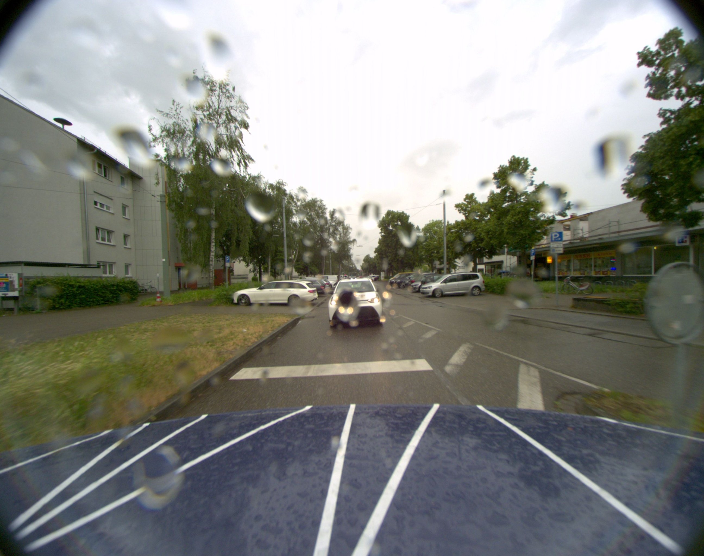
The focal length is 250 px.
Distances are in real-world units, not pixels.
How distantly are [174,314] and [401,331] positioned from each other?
10.7 m

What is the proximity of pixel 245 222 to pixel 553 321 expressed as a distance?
62.2 feet

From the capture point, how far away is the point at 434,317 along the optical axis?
9.81m

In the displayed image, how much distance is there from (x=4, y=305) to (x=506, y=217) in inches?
1265

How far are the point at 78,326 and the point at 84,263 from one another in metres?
12.8

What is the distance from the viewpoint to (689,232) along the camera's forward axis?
47.7ft

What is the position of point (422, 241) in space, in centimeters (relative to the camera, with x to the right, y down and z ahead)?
(1286, -729, 4623)

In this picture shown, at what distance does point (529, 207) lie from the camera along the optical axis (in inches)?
741

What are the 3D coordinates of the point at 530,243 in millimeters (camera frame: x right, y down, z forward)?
(14105, -2950, 19725)

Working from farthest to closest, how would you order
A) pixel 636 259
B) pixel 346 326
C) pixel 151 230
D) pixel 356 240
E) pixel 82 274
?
pixel 356 240 → pixel 151 230 → pixel 636 259 → pixel 82 274 → pixel 346 326

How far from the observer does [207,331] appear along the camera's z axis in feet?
26.3

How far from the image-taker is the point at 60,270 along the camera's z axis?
1310 cm

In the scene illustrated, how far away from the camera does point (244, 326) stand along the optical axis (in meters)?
8.47

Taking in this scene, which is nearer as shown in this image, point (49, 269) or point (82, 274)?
point (49, 269)

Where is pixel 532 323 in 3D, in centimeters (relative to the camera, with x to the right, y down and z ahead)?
(622, 147, 859)

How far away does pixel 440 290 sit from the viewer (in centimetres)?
1690

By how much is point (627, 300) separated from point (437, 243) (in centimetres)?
3269

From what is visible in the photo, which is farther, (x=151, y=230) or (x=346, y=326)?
(x=151, y=230)

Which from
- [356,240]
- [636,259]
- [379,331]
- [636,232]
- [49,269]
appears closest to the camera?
[379,331]

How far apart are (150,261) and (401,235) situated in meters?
33.1

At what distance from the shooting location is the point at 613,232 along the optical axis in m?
19.5

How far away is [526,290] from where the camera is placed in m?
15.0

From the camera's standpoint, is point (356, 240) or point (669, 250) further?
point (356, 240)
